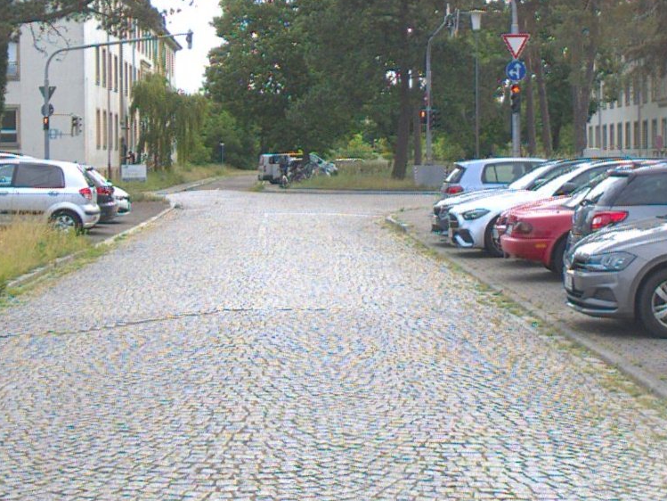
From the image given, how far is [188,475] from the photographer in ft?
22.6

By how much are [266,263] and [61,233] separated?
401 centimetres

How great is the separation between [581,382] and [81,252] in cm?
1481

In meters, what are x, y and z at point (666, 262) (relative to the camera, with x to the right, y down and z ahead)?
(3.02, 0.10, 13.14)

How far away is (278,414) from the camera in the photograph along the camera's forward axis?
8.58m

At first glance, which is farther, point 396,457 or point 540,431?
point 540,431

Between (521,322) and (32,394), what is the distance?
19.7 ft

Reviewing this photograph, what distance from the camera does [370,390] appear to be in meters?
9.47

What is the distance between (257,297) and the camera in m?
15.9

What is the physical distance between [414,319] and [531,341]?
4.76ft

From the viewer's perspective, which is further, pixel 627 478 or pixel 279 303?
pixel 279 303

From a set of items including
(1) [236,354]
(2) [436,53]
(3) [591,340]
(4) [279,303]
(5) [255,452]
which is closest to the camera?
(5) [255,452]

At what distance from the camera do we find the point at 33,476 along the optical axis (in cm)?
696

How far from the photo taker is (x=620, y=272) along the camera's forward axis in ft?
42.3

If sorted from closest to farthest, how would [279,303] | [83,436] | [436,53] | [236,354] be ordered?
[83,436], [236,354], [279,303], [436,53]

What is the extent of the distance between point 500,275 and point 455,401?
10.2 meters

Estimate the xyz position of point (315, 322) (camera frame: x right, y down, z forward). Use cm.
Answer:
(-17, 64, 1346)

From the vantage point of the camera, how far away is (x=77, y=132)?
6682cm

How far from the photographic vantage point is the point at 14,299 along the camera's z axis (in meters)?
16.6

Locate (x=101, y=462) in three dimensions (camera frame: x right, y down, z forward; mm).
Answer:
(-1160, 1004, 7199)

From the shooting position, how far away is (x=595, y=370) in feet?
36.5

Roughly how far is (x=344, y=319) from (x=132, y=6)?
38867 mm

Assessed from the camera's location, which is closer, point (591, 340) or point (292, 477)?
point (292, 477)
